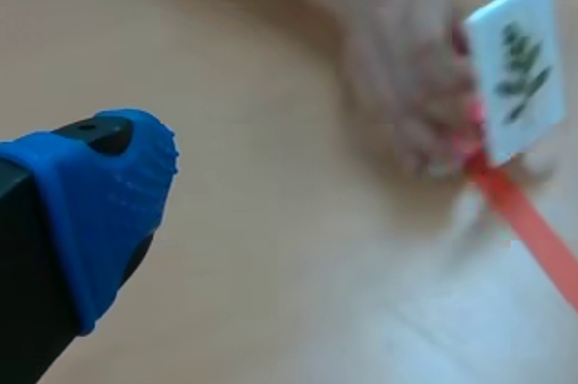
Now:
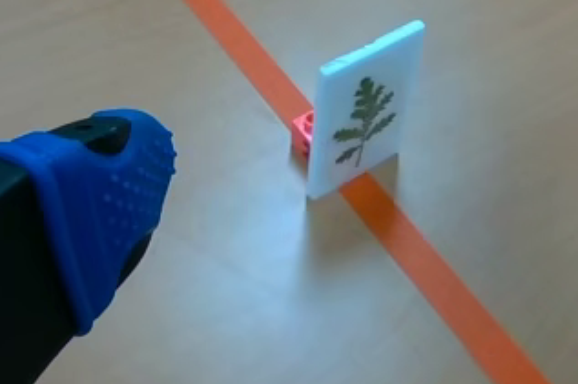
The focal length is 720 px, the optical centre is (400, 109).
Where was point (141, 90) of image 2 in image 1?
[364, 188]
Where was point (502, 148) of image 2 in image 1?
out of view
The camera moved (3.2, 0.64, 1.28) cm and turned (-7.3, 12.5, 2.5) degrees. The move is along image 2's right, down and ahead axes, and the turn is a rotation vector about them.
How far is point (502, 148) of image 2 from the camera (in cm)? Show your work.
Match in image 1: out of view, so can't triangulate
Depth by eye ≈ 39.8 cm
